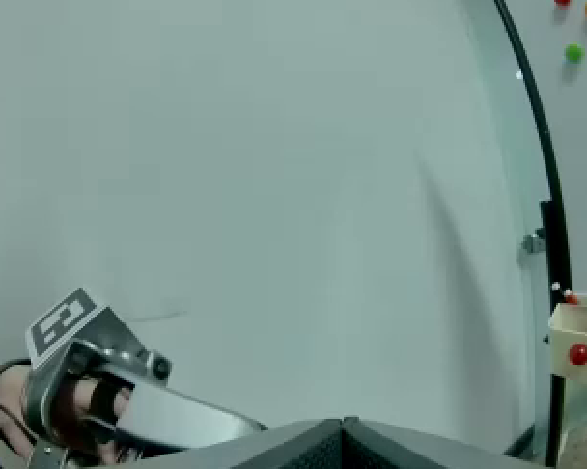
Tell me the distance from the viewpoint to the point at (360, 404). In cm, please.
68.8 centimeters.
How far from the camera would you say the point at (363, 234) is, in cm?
75.5 centimeters.
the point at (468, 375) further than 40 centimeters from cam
Yes.
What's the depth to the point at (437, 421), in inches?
29.8 inches.
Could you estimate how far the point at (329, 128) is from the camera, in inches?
30.1 inches.
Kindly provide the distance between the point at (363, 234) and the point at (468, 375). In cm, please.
64.3 centimeters.
